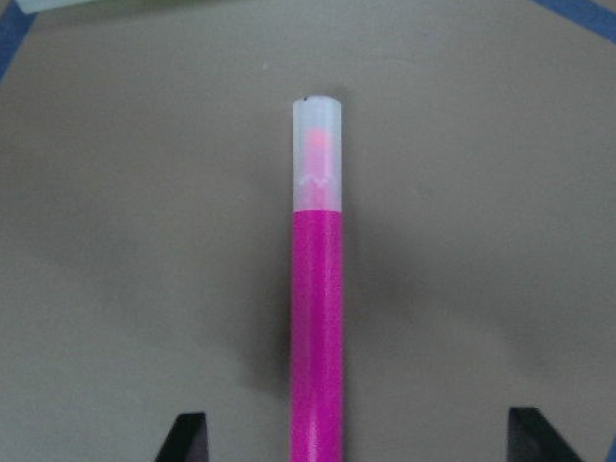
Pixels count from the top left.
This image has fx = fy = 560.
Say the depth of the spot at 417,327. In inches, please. 7.1 in
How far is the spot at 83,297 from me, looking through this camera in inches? 6.9 in
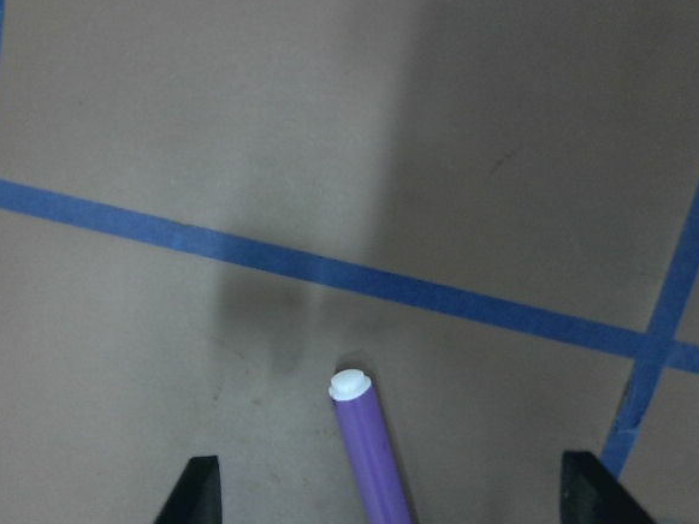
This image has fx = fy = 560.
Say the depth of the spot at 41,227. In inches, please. 7.6 in
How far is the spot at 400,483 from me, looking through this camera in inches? 8.0 in
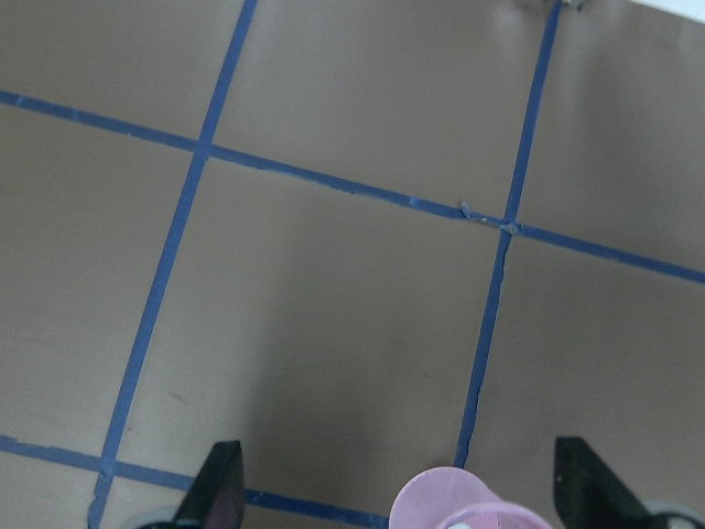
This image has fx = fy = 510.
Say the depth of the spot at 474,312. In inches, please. 15.5 in
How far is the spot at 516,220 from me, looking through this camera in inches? 16.1 in
